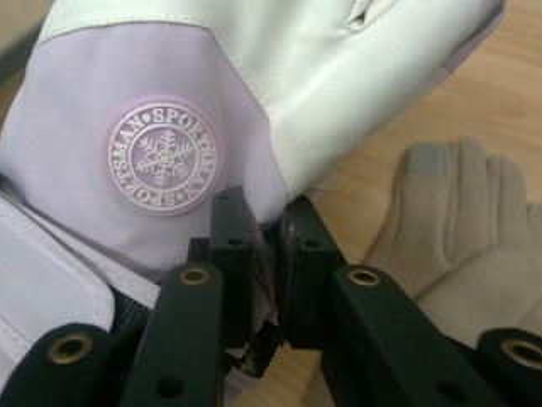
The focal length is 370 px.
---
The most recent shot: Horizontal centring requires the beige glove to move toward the left.
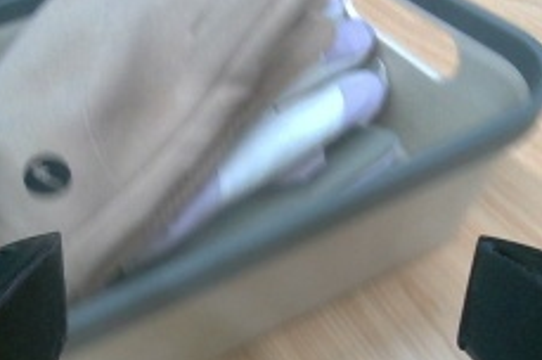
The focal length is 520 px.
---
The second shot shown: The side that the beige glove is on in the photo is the left.
